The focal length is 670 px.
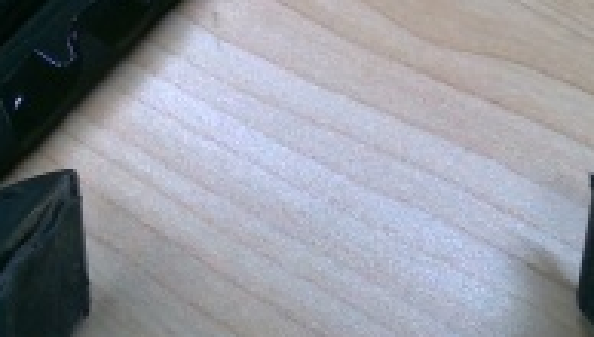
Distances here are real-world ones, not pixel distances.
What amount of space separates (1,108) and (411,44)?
0.078 m

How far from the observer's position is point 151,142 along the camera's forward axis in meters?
0.119

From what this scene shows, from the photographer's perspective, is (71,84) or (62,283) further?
(71,84)

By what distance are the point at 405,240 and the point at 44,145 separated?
0.216ft

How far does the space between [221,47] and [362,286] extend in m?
0.054

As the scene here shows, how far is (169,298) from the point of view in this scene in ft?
0.348

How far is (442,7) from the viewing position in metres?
0.137

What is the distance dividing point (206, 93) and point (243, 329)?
0.045 meters

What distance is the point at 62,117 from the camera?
0.121 meters

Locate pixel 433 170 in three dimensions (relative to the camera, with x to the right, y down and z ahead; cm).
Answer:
(2.4, 0.0, 11.9)

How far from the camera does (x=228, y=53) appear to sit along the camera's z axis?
12.9 centimetres

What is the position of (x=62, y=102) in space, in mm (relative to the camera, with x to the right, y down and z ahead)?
(-43, -12, 120)

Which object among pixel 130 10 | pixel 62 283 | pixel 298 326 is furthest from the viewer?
pixel 130 10

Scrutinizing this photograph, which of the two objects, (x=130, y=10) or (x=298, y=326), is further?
(x=130, y=10)

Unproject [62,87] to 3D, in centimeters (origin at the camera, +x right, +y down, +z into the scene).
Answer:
(-4.3, -1.5, 12.0)

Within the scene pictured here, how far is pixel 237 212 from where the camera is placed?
113mm

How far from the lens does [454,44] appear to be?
132 mm

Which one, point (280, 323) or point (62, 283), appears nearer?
point (62, 283)

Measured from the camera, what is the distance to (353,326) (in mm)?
105

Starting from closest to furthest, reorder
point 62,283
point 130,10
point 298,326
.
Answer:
point 62,283 → point 298,326 → point 130,10

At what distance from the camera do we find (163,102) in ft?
0.405

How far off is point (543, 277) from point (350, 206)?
33 mm

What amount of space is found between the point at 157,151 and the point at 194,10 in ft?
0.109
